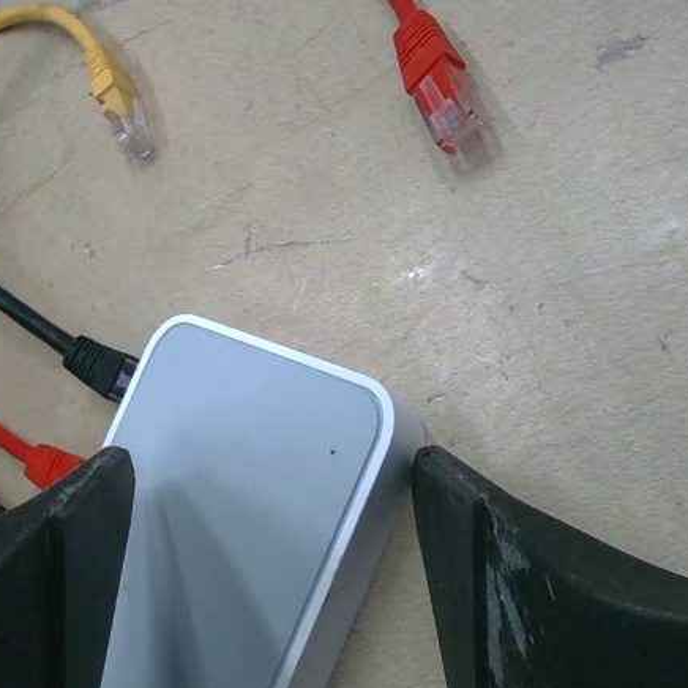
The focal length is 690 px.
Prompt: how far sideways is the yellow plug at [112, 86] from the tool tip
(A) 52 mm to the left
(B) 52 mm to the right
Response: A

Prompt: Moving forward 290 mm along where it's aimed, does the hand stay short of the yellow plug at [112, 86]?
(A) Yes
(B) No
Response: B

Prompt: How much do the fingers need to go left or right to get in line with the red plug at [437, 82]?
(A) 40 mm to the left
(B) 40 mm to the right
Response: B

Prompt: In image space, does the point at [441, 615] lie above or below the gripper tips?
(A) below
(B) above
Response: A

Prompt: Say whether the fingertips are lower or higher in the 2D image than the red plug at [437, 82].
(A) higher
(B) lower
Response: B

